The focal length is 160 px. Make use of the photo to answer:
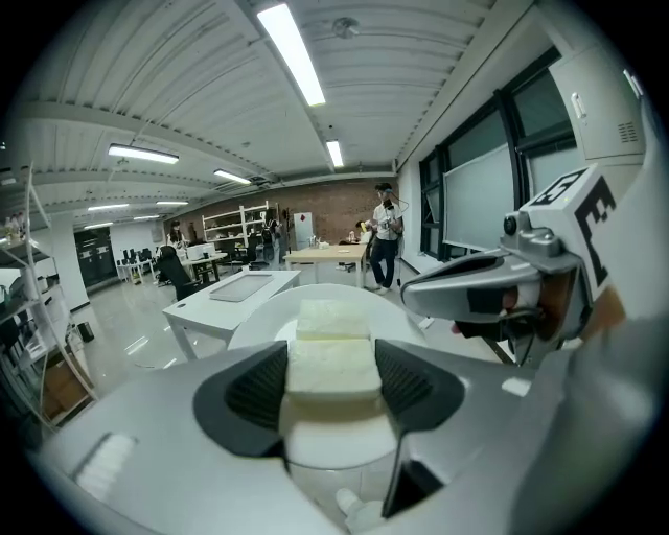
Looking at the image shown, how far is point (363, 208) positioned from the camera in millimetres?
4442

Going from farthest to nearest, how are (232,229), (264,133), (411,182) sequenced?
1. (232,229)
2. (411,182)
3. (264,133)

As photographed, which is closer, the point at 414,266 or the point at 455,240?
the point at 455,240

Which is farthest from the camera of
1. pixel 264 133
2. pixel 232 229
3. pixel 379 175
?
pixel 232 229

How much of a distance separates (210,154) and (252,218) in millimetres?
2699

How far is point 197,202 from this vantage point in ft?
15.45

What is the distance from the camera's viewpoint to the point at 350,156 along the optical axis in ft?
11.26

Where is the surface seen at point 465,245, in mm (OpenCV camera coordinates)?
(2003, -311, 1946)

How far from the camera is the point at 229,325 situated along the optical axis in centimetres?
53.5

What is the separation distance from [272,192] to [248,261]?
7.760 ft

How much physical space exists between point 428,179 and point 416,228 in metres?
1.18

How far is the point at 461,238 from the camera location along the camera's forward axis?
2032 millimetres

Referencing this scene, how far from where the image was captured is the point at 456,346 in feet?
3.89

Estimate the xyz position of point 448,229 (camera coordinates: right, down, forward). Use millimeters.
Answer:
(2039, -637, 2356)

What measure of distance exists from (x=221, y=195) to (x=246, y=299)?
5944mm

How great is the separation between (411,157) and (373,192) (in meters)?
1.55

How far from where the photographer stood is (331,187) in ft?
14.47

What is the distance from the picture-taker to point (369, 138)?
2580mm

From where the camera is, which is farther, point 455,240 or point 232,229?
point 232,229

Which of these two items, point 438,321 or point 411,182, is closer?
point 438,321

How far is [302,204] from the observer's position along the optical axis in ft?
15.22

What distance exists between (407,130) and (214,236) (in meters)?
6.41

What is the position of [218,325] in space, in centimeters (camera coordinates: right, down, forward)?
(-45.3, 24.0, 53.0)
